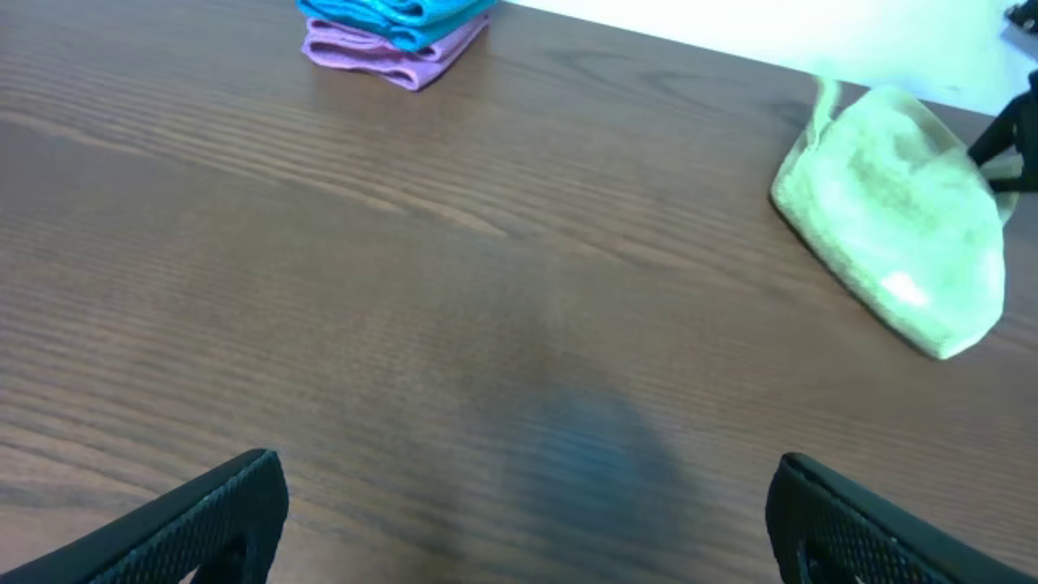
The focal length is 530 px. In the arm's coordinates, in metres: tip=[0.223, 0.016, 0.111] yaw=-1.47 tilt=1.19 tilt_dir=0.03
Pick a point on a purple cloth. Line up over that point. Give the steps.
Purple cloth: at (341, 47)
Spot straight below the gripper: below the image
Error right in the image ~ -0.126 m
Error up in the image ~ 0.375 m
Image right, in the arm's axes = (cos(yaw), sin(yaw)) = (cos(-1.47), sin(-1.47)) = (0.101, -0.995)
Image up, in the arm's axes = (-sin(yaw), cos(yaw)) = (0.995, 0.101)
Move = error right * image right + error up * image up = -0.126 * (0.101, -0.995) + 0.375 * (0.995, 0.101) = (0.360, 0.163) m
Goal = tip + move = (0.223, 0.016) + (0.360, 0.163) = (0.583, 0.179) m
Length of the move = sqrt(0.360**2 + 0.163**2) = 0.395 m
Already lined up (within 0.02 m)? 0.395 >= 0.02, so no
